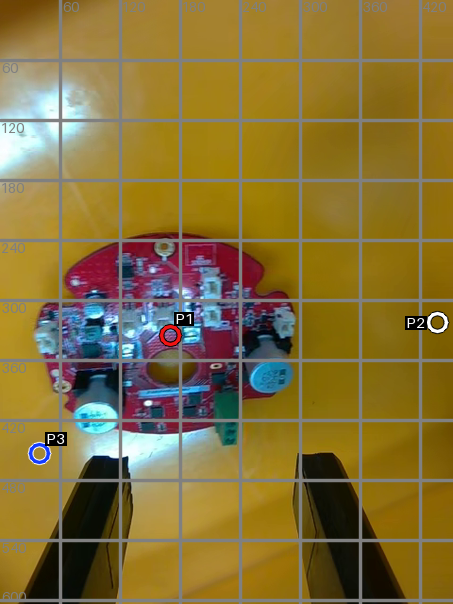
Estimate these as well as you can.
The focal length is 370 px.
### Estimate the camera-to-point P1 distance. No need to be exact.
Its depth is about 134 mm.

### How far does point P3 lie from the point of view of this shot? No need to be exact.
Close to 159 mm.

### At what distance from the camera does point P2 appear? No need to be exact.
Close to 160 mm.

